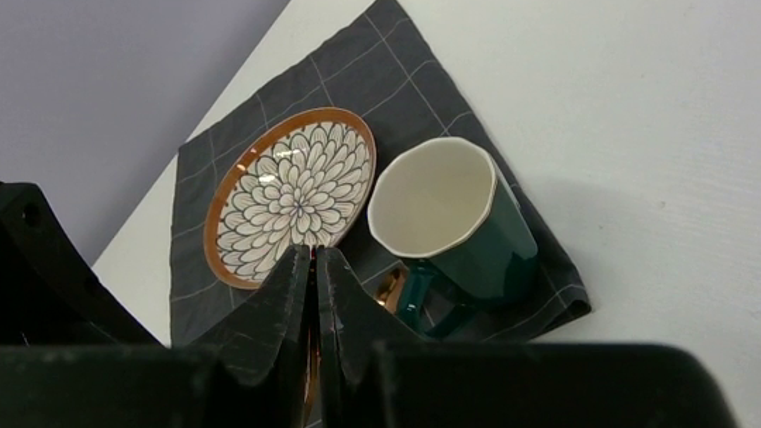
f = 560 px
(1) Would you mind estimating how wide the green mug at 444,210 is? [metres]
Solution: 0.074 metres.
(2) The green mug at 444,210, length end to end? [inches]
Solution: 4.5 inches.
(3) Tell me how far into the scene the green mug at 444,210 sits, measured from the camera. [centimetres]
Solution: 33.2 centimetres.
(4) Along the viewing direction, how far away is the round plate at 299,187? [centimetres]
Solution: 57.4 centimetres.
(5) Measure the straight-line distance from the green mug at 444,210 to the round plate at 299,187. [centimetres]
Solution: 25.8 centimetres.
